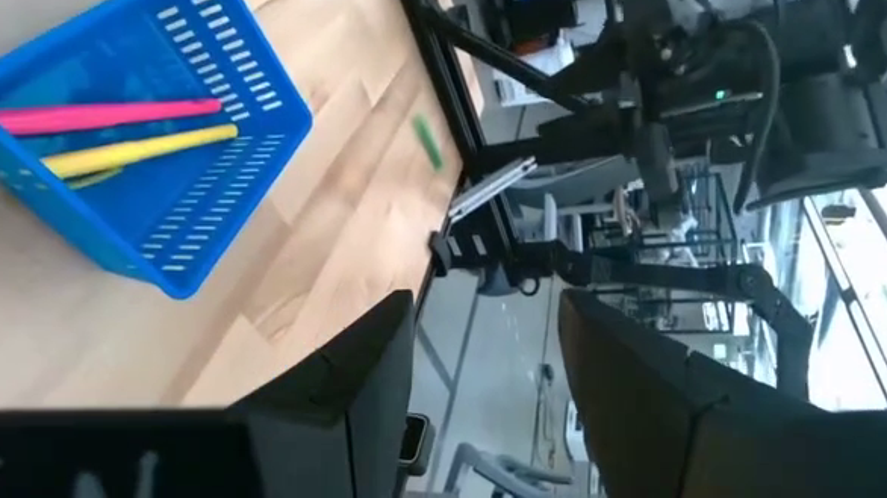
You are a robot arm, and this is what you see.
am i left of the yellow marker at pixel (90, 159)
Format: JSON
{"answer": false}
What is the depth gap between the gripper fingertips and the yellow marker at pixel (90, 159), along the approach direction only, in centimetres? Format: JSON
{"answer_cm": 13.4}
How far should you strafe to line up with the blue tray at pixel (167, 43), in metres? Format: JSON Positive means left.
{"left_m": 0.176}
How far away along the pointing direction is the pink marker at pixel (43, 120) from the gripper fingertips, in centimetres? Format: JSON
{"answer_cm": 12.0}
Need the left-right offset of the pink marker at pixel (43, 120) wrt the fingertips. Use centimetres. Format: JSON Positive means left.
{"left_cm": 18.8}
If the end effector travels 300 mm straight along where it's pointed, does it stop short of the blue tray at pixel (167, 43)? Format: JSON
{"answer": false}
